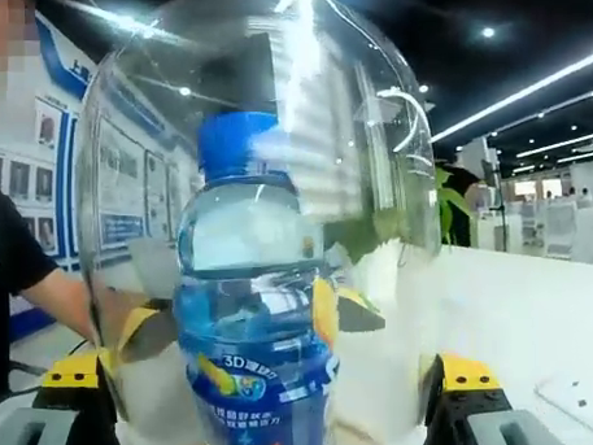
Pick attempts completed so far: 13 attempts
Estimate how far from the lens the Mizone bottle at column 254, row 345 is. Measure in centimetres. 8 cm.
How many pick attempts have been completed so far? 13 attempts have been completed so far.
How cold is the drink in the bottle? Can't tell from a photo.
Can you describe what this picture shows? A gripper with yellow and black fingertips is around a clear, glass-like vessel, with a blue-capped drink bottle visible through it in a bright office-like room.
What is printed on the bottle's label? The blue label has white lettering, including "3D", along with yellow fruit-like artwork.
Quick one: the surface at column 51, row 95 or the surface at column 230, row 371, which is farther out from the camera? The surface at column 51, row 95.
